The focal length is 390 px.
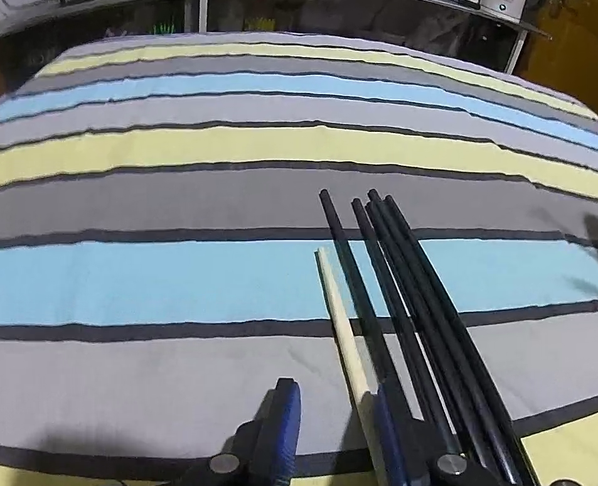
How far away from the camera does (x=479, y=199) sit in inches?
8.36

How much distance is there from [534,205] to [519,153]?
7.5 centimetres

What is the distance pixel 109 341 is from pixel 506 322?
166 mm

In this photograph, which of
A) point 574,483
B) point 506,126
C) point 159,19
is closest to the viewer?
point 574,483

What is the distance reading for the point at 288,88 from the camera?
29.6 cm

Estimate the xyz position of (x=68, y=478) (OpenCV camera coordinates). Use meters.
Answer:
(-0.080, 0.073, 0.093)

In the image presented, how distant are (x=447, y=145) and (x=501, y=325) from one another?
152 millimetres

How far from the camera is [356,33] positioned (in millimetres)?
1313

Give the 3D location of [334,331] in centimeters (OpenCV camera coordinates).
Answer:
(1.3, 3.3, 14.3)

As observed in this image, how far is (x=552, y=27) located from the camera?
1040 mm

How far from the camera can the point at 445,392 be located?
12.6 centimetres

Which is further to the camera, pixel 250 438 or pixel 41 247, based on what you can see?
pixel 41 247

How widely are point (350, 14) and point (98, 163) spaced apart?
4.465 feet

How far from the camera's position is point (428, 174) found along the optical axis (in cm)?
22.4

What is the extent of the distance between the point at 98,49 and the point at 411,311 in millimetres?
458

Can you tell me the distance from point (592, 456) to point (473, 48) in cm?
164.3

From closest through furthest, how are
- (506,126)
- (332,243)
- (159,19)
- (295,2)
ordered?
1. (332,243)
2. (506,126)
3. (159,19)
4. (295,2)

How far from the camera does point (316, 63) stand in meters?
0.350

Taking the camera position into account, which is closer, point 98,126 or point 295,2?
point 98,126

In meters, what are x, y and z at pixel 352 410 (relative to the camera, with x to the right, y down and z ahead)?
(0.017, 0.057, 0.121)

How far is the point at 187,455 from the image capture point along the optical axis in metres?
0.105

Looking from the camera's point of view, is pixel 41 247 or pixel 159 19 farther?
pixel 159 19

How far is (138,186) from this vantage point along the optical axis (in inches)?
7.64
